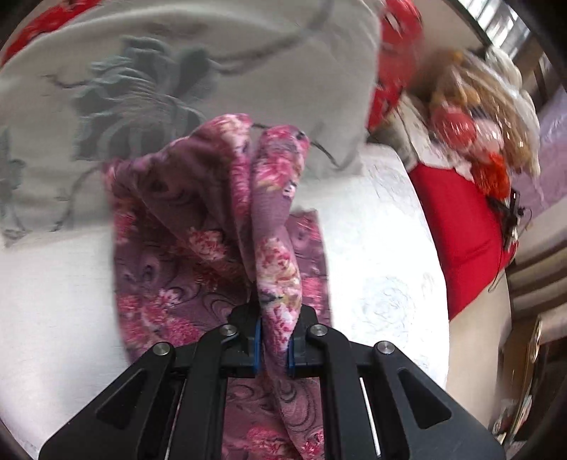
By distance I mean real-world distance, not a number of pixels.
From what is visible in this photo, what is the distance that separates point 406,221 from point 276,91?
308 millimetres

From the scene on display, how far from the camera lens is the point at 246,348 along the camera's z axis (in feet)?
0.239

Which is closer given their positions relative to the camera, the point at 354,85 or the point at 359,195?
the point at 354,85

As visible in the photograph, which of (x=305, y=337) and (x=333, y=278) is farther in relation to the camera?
(x=333, y=278)

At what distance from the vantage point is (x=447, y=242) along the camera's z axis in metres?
0.400

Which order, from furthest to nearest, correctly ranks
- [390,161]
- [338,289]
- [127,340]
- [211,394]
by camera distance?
[390,161] > [338,289] > [127,340] > [211,394]

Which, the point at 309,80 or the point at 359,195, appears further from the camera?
the point at 359,195

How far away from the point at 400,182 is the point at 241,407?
44.4cm

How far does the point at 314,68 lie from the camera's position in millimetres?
181

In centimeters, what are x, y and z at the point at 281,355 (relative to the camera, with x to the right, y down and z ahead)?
(0.1, 5.0, 8.2)

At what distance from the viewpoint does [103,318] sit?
17.4 cm

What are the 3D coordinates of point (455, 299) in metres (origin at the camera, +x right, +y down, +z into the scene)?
(0.416, 0.151, 0.374)

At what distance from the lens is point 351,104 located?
231 mm

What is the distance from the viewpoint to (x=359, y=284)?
28.7 centimetres

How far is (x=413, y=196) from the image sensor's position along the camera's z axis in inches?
14.93

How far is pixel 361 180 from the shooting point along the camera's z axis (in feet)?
1.150

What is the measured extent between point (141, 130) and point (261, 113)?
132mm

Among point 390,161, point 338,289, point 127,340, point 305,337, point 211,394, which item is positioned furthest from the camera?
point 390,161

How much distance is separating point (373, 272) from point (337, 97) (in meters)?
0.244

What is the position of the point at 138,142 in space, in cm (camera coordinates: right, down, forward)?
(-15.2, -10.0, 18.4)

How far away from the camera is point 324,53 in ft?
0.549

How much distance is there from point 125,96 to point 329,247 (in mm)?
310

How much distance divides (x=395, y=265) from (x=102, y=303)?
1.344 ft
